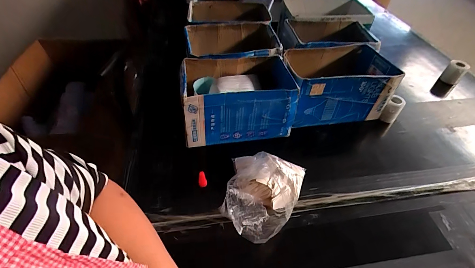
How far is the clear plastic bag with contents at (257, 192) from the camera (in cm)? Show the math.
Edge pixels: (273, 155), (249, 241)
Actual span ≈ 18.2 cm
Apparent span = √((273 - 249)² + (241 - 155)²) = 89 px
Focal length ≈ 250 px
Depth = focal length × actual span / apparent span = 250 × 18.2 / 89 = 51.1 cm
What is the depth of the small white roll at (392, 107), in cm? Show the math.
Edge pixels: (401, 96), (384, 122)
Actual span ≈ 8.6 cm
Apparent span = √((401 - 384)² + (122 - 96)²) = 31 px
Depth = focal length × actual span / apparent span = 250 × 8.6 / 31 = 69.4 cm
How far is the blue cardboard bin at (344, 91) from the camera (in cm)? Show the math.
Edge pixels: (297, 84), (404, 73)
Actual span ≈ 30.5 cm
Apparent span = √((404 - 297)² + (84 - 73)²) = 108 px
Depth = focal length × actual span / apparent span = 250 × 30.5 / 108 = 70.6 cm
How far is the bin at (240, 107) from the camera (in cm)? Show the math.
Edge pixels: (180, 93), (299, 93)
Actual span ≈ 30.8 cm
Apparent span = 299 - 180 = 119 px
Depth = focal length × actual span / apparent span = 250 × 30.8 / 119 = 64.7 cm
